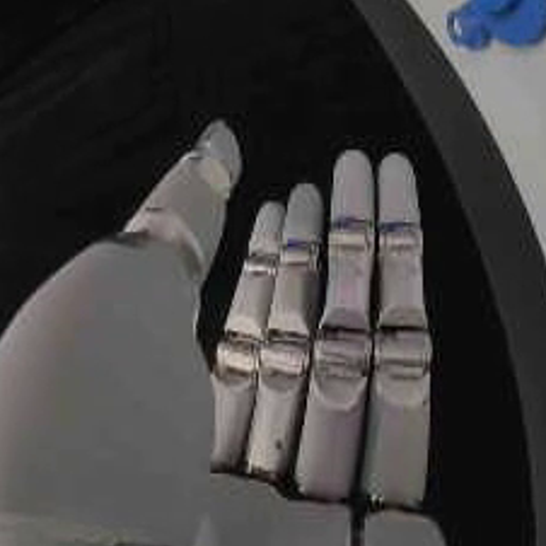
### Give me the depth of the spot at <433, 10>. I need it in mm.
183 millimeters

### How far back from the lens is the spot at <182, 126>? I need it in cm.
76.9 centimeters

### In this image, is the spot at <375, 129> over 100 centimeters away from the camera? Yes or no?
No

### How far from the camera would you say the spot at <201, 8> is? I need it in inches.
34.0 inches

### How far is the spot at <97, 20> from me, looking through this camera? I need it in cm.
96.0 centimeters

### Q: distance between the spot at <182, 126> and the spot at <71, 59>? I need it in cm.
61.8 centimeters

